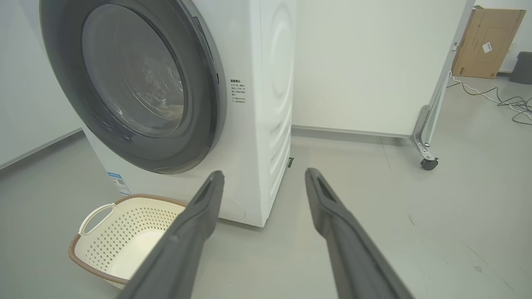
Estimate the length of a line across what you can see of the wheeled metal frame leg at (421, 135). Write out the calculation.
Physical span ≈ 27.2 cm
Edges: (419, 113), (426, 169)
Span in pixels = √((426 - 419)² + (169 - 113)²) = 56 px
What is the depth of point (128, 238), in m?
0.630
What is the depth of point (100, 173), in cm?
96.1
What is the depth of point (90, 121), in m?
0.546
